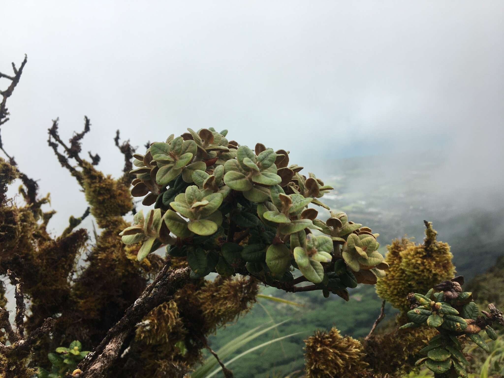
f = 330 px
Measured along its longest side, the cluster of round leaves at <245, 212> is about 37 centimetres.
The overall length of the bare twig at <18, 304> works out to 11 centimetres.
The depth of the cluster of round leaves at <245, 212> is 45 centimetres.
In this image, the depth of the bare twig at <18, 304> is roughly 52 centimetres.
